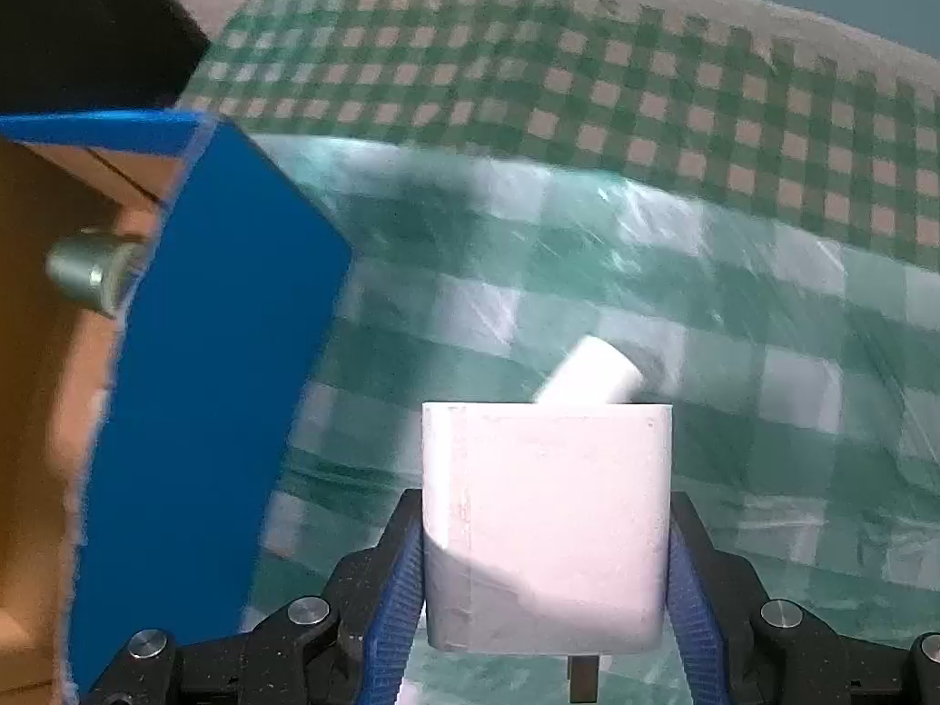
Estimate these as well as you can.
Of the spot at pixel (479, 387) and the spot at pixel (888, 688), the spot at pixel (479, 387) is lower.
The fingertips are 8.4 centimeters off the table.
